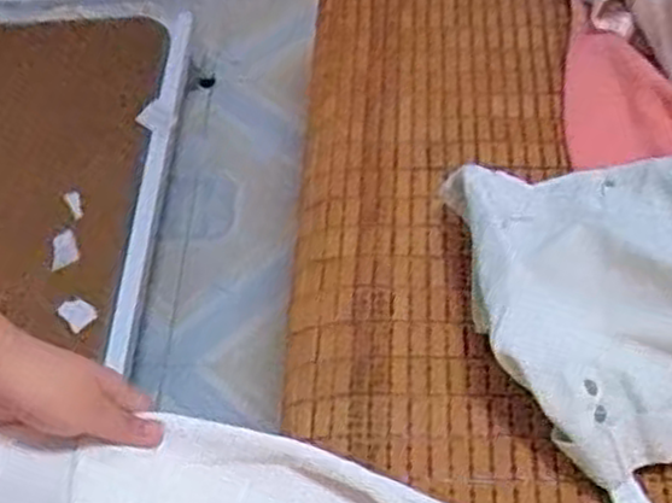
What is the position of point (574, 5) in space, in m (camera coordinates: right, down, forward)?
(0.242, -0.248, 0.912)

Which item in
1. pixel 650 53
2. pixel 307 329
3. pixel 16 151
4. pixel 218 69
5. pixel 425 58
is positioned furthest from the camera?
pixel 218 69

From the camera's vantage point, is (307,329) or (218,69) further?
(218,69)

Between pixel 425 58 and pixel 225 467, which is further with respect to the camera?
pixel 425 58

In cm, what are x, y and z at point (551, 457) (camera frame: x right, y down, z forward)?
(14.6, 13.9, 58.7)

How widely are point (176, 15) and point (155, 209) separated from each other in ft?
1.142

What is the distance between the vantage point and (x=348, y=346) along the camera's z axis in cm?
66.3

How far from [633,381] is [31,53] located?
1311mm

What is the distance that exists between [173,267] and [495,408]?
87.0 cm

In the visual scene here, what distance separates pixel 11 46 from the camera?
1570 millimetres

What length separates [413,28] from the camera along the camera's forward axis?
92.7 centimetres

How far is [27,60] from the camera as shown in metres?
1.584

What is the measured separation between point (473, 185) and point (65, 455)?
33.7 cm

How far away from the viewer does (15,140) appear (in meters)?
1.562

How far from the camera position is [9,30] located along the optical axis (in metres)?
1.582

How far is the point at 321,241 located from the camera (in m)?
0.736

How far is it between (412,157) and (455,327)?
0.189 metres

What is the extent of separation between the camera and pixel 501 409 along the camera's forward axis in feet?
2.013

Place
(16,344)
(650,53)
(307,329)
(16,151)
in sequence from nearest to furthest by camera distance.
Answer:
(16,344) < (307,329) < (650,53) < (16,151)

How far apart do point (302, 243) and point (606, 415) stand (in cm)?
29.5

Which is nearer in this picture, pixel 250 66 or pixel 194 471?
pixel 194 471

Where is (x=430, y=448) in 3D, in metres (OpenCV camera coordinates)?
(0.065, 0.135, 0.602)

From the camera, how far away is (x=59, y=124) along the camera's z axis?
1546 millimetres
